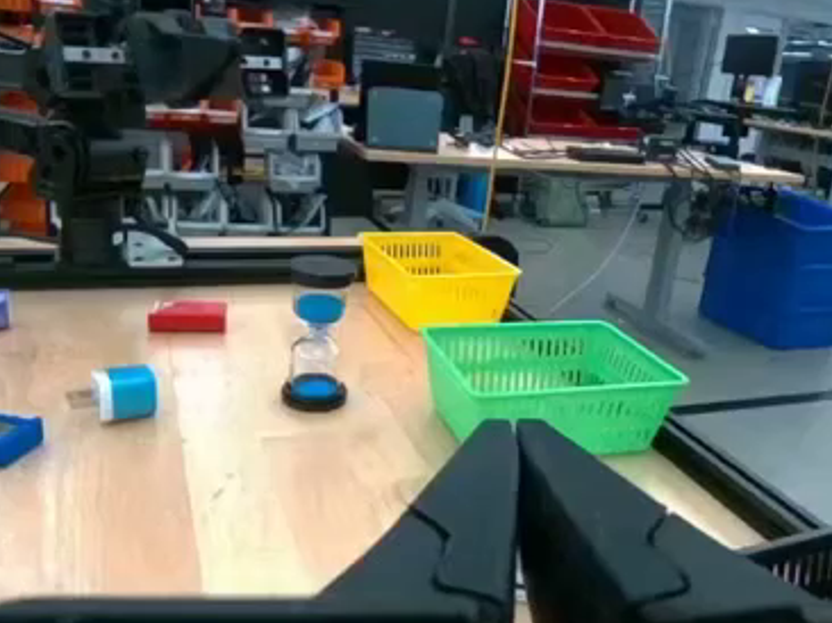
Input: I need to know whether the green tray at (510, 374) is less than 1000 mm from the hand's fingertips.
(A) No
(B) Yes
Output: (B) Yes
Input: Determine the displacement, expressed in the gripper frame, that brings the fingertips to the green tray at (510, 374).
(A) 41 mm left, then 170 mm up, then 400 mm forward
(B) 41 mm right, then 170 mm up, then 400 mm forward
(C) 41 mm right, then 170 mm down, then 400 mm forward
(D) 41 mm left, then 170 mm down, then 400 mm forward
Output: (C) 41 mm right, then 170 mm down, then 400 mm forward
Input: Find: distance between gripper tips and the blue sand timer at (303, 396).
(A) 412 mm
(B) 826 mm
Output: (A) 412 mm
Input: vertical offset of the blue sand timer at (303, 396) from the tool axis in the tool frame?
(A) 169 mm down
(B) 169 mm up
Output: (A) 169 mm down
